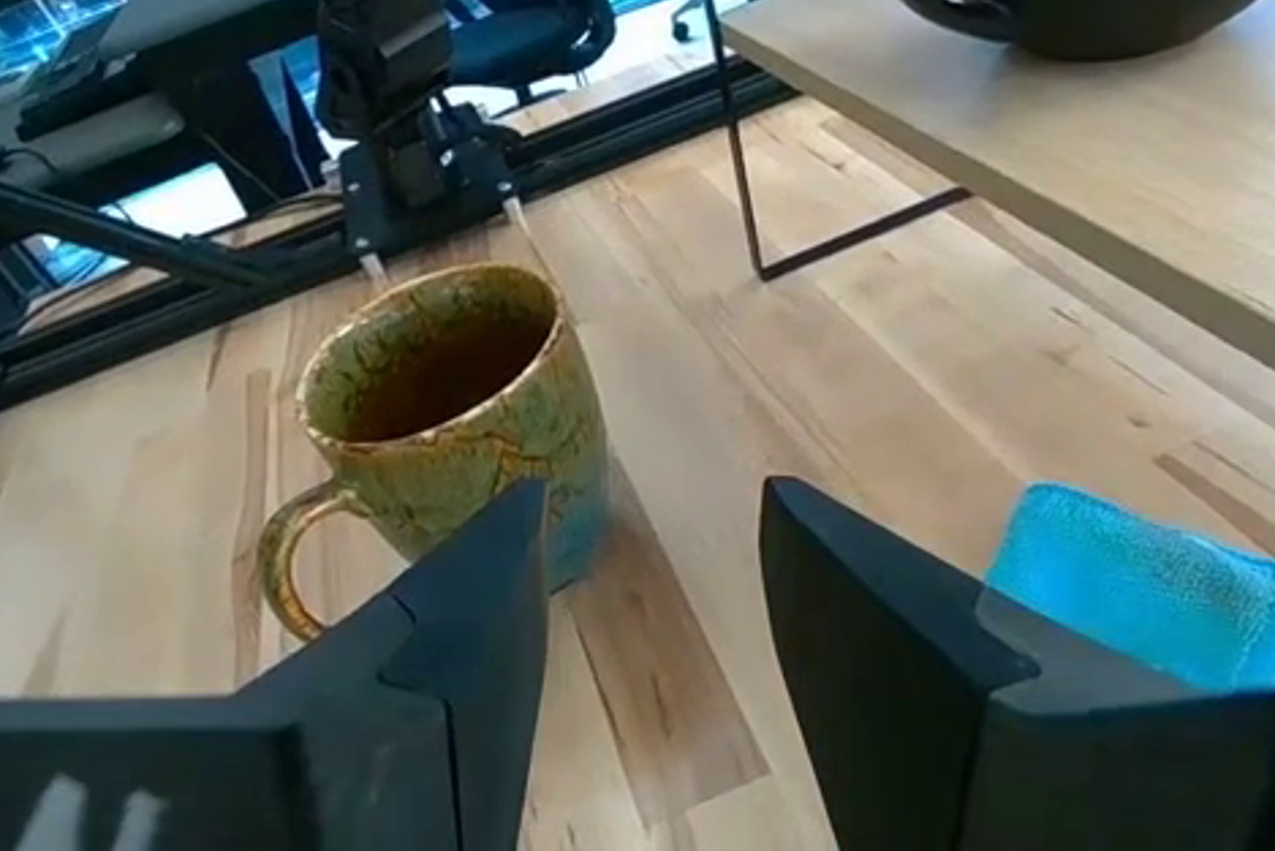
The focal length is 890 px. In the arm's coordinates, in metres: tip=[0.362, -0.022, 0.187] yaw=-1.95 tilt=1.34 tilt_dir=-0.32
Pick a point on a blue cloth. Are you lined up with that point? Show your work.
Blue cloth: pixel (1238, 621)
Spot straight below the gripper: below the picture
Offset right in the picture: about 0.132 m
Offset up in the picture: about 0.084 m
Picture right, in the arm's axes = (cos(yaw), sin(yaw)) = (cos(-1.95), sin(-1.95)) = (-0.370, -0.929)
Picture up, in the arm's axes = (-sin(yaw), cos(yaw)) = (0.929, -0.370)
Move = offset right * picture right + offset up * picture up = 0.132 * (-0.370, -0.929) + 0.084 * (0.929, -0.370) = (0.029, -0.154) m
Target = tip + move = (0.362, -0.022) + (0.029, -0.154) = (0.391, -0.176) m
Distance to move = sqrt(0.029^2 + (-0.154)^2) = 0.157 m
Lined up (within 0.02 m)? 0.157 >= 0.02, so no
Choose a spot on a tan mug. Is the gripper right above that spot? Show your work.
Tan mug: pixel (447, 390)
Spot straight below the gripper: below the picture
Offset right in the picture: about -0.104 m
Offset up in the picture: about 0.218 m
Picture right, in the arm's axes = (cos(yaw), sin(yaw)) = (cos(-1.95), sin(-1.95)) = (-0.370, -0.929)
Picture up, in the arm's axes = (-sin(yaw), cos(yaw)) = (0.929, -0.370)
Move = offset right * picture right + offset up * picture up = -0.104 * (-0.370, -0.929) + 0.218 * (0.929, -0.370) = (0.241, 0.016) m
Target = tip + move = (0.362, -0.022) + (0.241, 0.016) = (0.603, -0.006) m
Distance to move = sqrt(0.241^2 + 0.016^2) = 0.242 m
Lined up (within 0.02 m)? 0.242 >= 0.02, so no
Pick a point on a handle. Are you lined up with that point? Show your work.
Handle: pixel (980, 20)
Spot straight below the gripper: below the picture
Offset right in the picture: about 0.111 m
Offset up in the picture: about 0.206 m
Picture right, in the arm's axes = (cos(yaw), sin(yaw)) = (cos(-1.95), sin(-1.95)) = (-0.370, -0.929)
Picture up, in the arm's axes = (-sin(yaw), cos(yaw)) = (0.929, -0.370)
Move = offset right * picture right + offset up * picture up = 0.111 * (-0.370, -0.929) + 0.206 * (0.929, -0.370) = (0.150, -0.179) m
Target = tip + move = (0.362, -0.022) + (0.150, -0.179) = (0.512, -0.201) m
Distance to move = sqrt(0.150^2 + (-0.179)^2) = 0.234 m
Lined up (within 0.02 m)? 0.234 >= 0.02, so no
